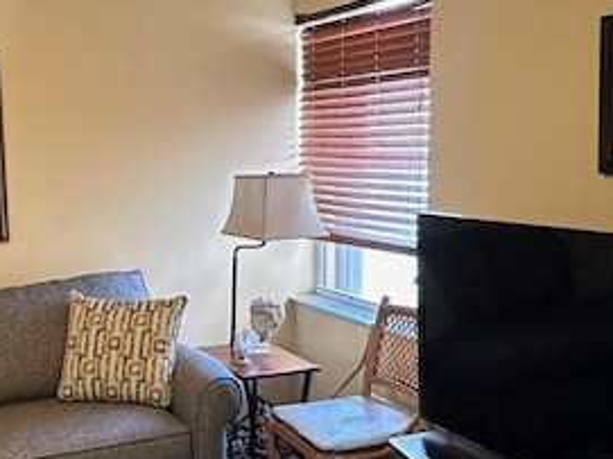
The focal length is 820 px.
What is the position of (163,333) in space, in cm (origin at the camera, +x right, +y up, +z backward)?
(-55, -40, -308)

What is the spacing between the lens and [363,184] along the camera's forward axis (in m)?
3.75

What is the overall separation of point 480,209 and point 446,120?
372 mm

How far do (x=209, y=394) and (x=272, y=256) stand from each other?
4.35ft

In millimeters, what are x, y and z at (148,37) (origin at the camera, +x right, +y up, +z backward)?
(-733, 885, -3720)

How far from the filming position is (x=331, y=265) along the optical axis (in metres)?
4.15

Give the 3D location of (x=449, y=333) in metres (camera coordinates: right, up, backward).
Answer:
(0.42, -0.32, -2.59)

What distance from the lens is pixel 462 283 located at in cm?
252

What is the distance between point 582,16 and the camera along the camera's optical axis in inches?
106

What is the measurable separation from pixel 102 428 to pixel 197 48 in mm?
1896

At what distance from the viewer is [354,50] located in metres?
3.77

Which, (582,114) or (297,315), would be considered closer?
(582,114)

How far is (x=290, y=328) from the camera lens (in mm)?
4226

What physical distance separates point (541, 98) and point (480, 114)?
0.89 feet

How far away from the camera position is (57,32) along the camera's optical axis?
3.49 meters

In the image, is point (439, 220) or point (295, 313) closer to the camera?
point (439, 220)

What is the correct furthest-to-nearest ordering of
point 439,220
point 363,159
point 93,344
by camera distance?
1. point 363,159
2. point 93,344
3. point 439,220

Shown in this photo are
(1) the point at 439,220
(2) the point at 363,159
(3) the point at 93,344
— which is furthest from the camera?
(2) the point at 363,159

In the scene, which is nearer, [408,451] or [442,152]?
[408,451]

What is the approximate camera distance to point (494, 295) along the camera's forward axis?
7.97 ft

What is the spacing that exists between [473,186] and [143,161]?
4.93 ft

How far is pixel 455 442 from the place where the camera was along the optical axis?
265 centimetres

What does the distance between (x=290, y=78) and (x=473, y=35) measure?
4.10 feet
